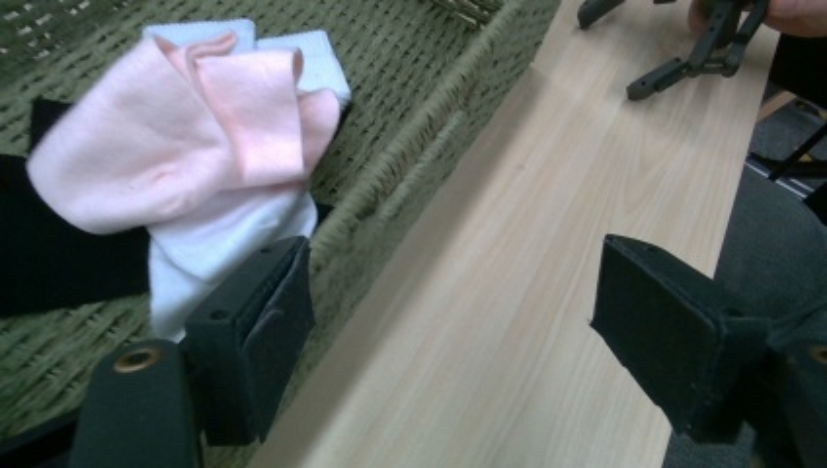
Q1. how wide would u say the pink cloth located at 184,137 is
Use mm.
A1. About 75 mm

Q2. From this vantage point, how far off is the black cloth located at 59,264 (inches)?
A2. About 8.0 in

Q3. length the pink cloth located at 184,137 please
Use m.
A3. About 0.122 m

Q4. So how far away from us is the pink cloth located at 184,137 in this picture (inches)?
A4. About 7.6 in

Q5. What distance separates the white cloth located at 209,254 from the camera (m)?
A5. About 0.184 m

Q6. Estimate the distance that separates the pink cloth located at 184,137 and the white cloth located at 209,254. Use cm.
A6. About 5.6 cm

